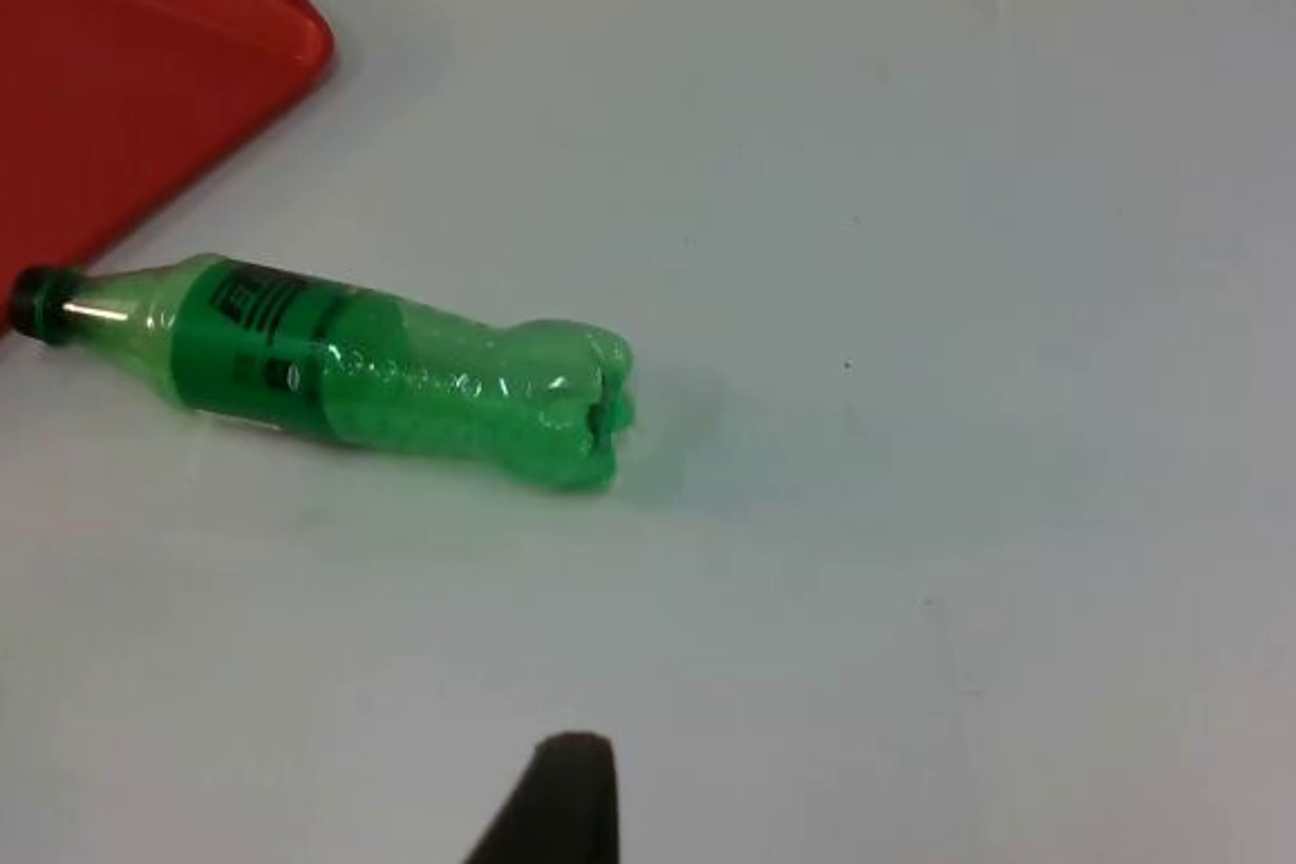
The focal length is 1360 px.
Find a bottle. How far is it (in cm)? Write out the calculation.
Pixel: (254, 343)
Opposite edges: (11, 294), (630, 418)
Size in the image = √((630 - 11)² + (418 - 294)²) = 631 px
Physical size ≈ 23.8 cm
Depth = focal length · physical size / size in the image = 1360 · 23.8 / 631 = 51.3 cm
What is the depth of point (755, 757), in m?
0.421
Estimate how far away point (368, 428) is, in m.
0.480
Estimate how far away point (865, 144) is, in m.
0.617
